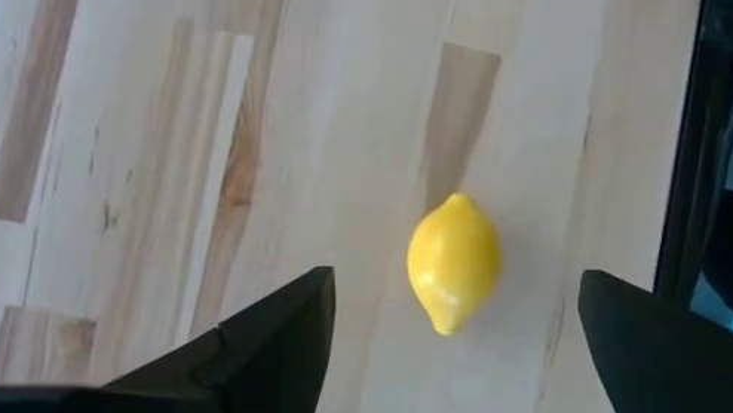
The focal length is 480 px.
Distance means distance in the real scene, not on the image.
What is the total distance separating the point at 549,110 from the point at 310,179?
0.129 meters

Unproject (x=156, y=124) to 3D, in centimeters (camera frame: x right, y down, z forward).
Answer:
(-10.2, -4.0, 24.6)

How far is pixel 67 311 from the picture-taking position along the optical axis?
0.243m

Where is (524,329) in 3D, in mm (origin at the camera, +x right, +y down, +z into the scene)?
(82, 63, 241)

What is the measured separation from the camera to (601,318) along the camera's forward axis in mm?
89

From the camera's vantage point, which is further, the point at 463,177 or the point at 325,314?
the point at 463,177

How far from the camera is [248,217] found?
0.244m

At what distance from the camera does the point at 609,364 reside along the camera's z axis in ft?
0.284

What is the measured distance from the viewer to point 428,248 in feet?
0.700

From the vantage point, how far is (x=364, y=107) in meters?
0.246

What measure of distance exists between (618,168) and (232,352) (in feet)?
0.772

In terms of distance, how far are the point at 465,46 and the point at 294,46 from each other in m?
0.087

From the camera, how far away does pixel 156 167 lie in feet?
0.806

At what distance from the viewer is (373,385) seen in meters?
0.241

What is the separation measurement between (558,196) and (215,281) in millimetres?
179

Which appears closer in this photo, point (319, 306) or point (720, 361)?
point (720, 361)

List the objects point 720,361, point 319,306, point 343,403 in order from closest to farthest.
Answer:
point 720,361 → point 319,306 → point 343,403

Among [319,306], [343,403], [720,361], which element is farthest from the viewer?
[343,403]

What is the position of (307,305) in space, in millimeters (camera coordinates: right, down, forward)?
(-10, 18, 87)

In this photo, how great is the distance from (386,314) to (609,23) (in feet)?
0.637

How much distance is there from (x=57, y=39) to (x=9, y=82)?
0.030 meters

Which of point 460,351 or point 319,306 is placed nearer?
point 319,306

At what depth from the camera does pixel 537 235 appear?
0.797 feet
